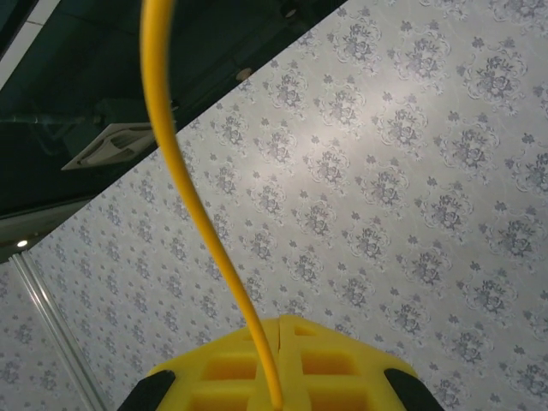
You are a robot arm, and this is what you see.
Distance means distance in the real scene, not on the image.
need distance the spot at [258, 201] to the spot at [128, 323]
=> 0.47 meters.
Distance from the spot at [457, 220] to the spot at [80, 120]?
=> 3.35 meters.
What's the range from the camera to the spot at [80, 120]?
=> 3.01 meters.
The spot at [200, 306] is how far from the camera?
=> 0.67 meters.
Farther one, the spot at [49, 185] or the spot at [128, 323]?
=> The spot at [49, 185].
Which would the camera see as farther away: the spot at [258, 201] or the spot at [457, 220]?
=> The spot at [258, 201].
